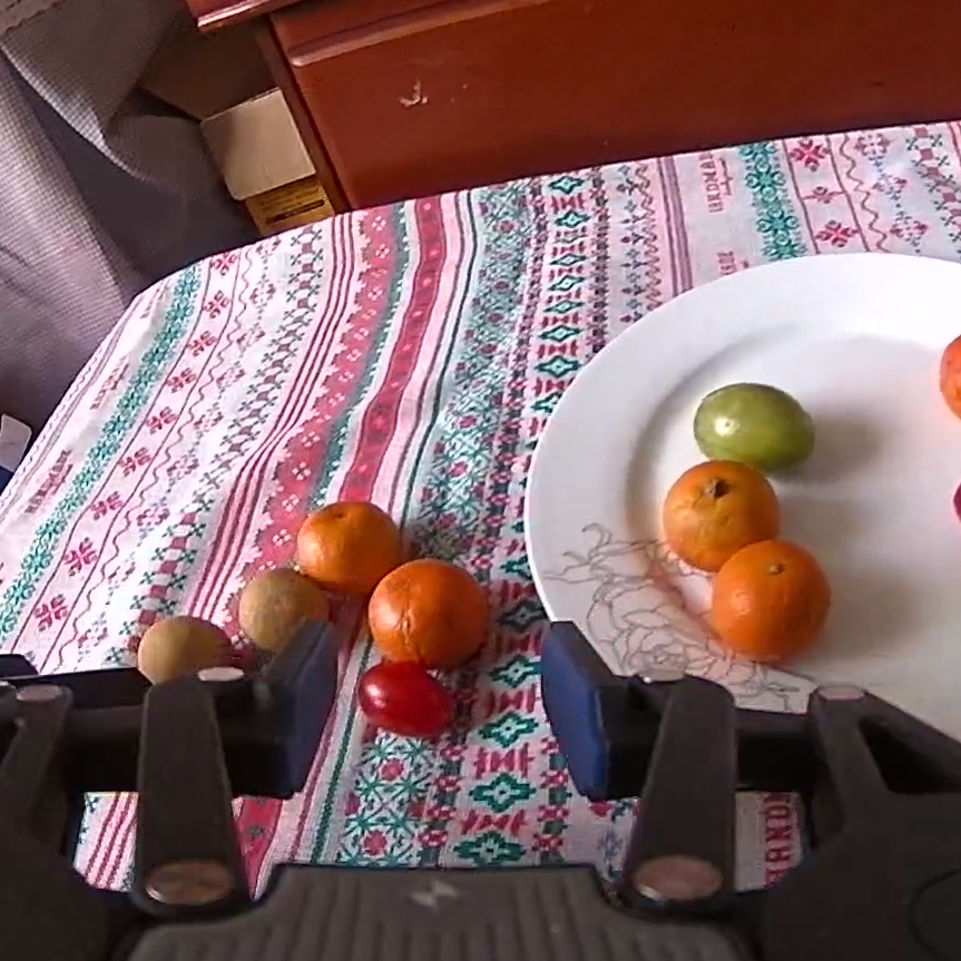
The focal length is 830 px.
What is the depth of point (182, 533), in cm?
30.6
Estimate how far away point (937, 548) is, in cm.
19.4
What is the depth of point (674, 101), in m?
0.361
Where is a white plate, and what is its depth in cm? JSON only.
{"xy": [854, 335], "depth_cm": 26.2}
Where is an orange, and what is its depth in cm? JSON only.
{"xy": [718, 506], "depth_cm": 20.3}
